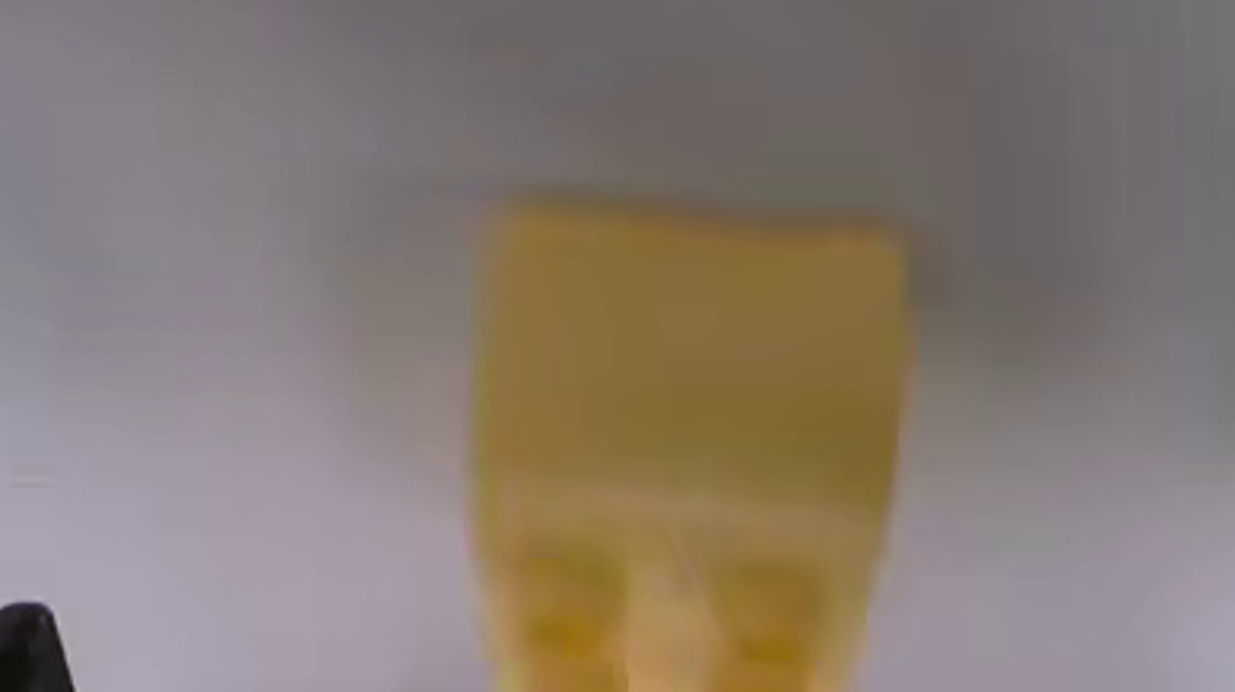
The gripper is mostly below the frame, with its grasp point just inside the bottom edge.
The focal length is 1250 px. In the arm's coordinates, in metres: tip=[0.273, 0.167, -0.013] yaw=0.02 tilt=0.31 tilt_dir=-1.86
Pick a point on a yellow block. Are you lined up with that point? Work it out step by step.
Yellow block: at (693, 363)
Spot straight below the gripper: (684, 588)
Gap right in the image: about -0.001 m
Gap up in the image: about 0.020 m
Image right, in the arm's axes = (cos(yaw), sin(yaw)) = (cos(0.02), sin(0.02)) = (1.000, 0.020)
Image up, in the arm's axes = (-sin(yaw), cos(yaw)) = (-0.020, 1.000)
Move = gap right * image right + gap up * image up = -0.001 * (1.000, 0.020) + 0.020 * (-0.020, 1.000) = (-0.001, 0.020) m
Goal = tip + move = (0.273, 0.167) + (-0.001, 0.020) = (0.272, 0.187) m
Distance to move = sqrt((-0.001)^2 + 0.020^2) = 0.02002 m
Lined up (within 0.02 m)? 0.02002 >= 0.02, so no
